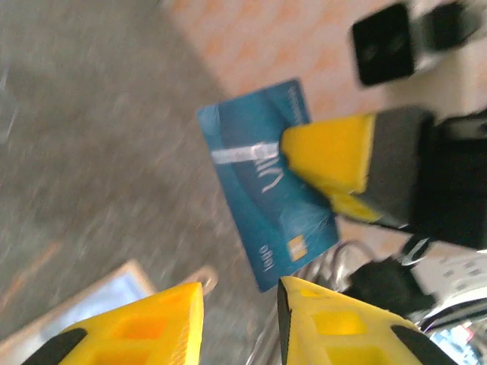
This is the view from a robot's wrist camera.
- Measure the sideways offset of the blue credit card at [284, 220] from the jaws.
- right by 0.019 m
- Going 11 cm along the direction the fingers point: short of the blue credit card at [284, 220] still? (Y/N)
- N
